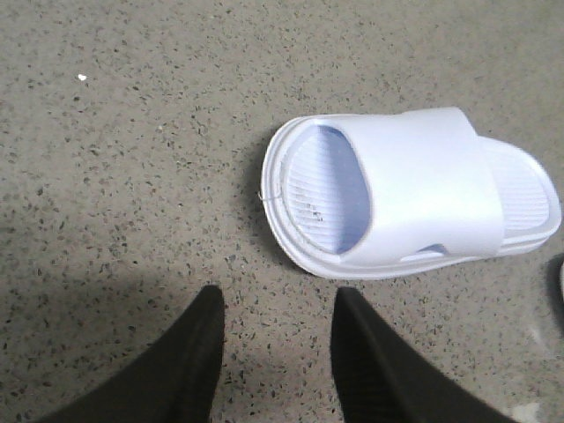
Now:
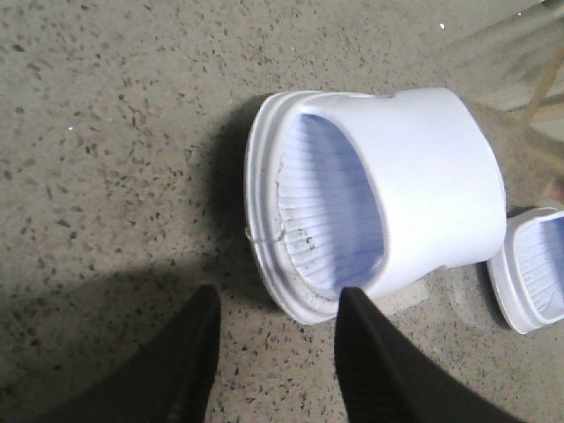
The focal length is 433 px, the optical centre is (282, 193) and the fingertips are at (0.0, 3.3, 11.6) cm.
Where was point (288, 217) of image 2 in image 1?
[297, 192]
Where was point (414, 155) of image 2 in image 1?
[408, 155]
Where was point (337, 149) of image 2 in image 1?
[344, 150]
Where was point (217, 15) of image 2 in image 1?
[267, 68]
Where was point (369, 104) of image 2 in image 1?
[376, 119]
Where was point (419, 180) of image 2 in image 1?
[411, 174]
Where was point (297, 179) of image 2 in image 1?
[309, 170]
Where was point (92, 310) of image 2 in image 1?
[160, 235]
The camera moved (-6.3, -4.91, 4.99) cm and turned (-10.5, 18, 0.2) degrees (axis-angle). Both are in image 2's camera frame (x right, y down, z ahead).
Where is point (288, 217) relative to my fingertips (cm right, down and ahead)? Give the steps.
Same point in image 1: (297, 192)
Lens distortion: small
Corrected for the turn = (297, 192) rotated by (10.5, -18, -0.2) degrees = (156, 110)
Parallax in x = 156 − 288 = -132 px
Pixels from centre = 156 − 282 = -126 px
Depth = (focal length × move right − pixels from centre × move ahead) / parallax = (433 × (-6.3) − (-126) × 4.99) / (-132) = (-2727.9 − (-628.74)) / (-132) = -2099.16 / (-132) = 15.9 cm
Right of the camera = (x − centre x) × depth / focal length = (288 − 282) × 15.9 / 433 = 0.2 cm
Down from the camera = (y − centre y) × depth / focal length = (217 − 193) × 15.9 / 433 = 0.9 cm
Offset = (right, down, depth) − fingertips = (0.2, 0.9, 15.9) − (0.0, 3.3, 11.6) = (0.2, -2.4, 4.3) cm
Would closing now pinch that exact spot? no
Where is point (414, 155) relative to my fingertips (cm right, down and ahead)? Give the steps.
Same point in image 1: (408, 155)
Lens distortion: small
Corrected for the turn = (408, 155) rotated by (10.5, -18, -0.2) degrees = (270, 75)
Parallax in x = 270 − 414 = -144 px
Pixels from centre = 270 − 282 = -12 px
Depth = (focal length × move right − pixels from centre × move ahead) / parallax = (433 × (-6.3) − (-12) × 4.99) / (-144) = (-2727.9 − (-59.88)) / (-144) = -2668.02 / (-144) = 18.5 cm
Right of the camera = (x − centre x) × depth / focal length = (414 − 282) × 18.5 / 433 = 5.6 cm
Down from the camera = (y − centre y) × depth / focal length = (155 − 193) × 18.5 / 433 = -1.6 cm
Offset = (right, down, depth) − fingertips = (5.6, -1.6, 18.5) − (0.0, 3.3, 11.6) = (5.6, -4.9, 6.9) cm
Would closing now pinch that exact spot? no
